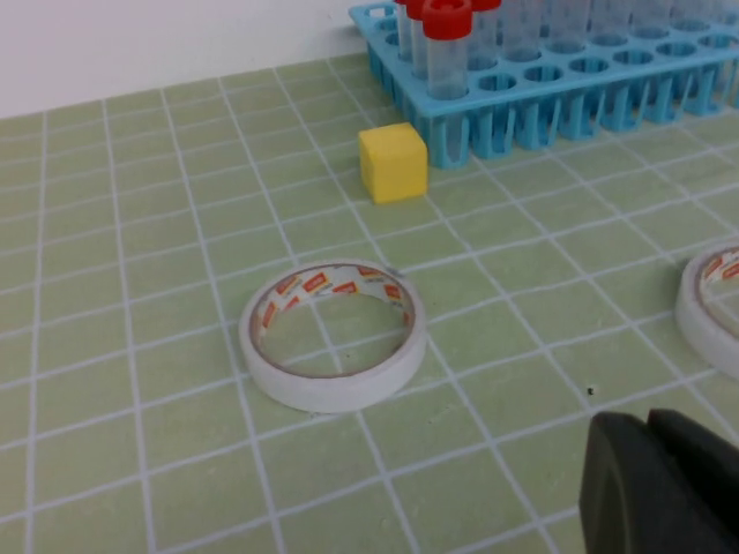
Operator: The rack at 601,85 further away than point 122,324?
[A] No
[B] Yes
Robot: B
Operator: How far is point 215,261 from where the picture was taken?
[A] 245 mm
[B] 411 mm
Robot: B
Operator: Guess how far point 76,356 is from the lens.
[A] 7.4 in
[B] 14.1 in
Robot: B
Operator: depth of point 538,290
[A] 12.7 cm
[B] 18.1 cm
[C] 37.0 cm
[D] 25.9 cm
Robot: C
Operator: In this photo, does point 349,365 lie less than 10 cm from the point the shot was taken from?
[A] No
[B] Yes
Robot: A
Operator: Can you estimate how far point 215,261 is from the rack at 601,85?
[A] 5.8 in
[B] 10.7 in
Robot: B
